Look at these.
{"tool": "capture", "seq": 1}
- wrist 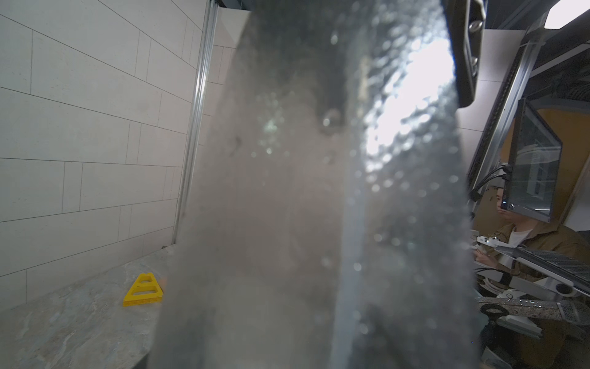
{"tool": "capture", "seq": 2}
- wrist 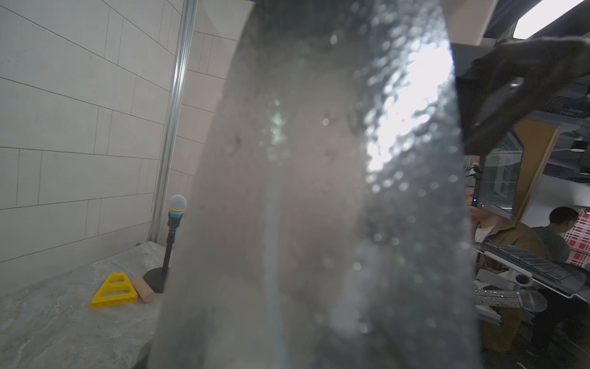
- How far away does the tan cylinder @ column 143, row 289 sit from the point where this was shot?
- 58.1 cm.
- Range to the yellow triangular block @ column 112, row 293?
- The depth is 56.1 cm.
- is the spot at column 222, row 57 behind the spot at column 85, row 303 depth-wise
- Yep.
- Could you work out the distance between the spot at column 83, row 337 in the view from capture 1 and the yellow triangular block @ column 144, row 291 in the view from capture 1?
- Around 17.1 cm.
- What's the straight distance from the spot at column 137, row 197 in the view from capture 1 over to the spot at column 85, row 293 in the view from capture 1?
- Best guess: 28.9 cm.
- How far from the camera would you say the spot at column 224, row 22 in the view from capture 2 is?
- Roughly 75.1 cm.
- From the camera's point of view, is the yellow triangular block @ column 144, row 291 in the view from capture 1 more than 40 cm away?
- Yep.
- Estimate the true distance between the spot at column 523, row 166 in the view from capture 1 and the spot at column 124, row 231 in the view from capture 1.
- ~115.5 cm
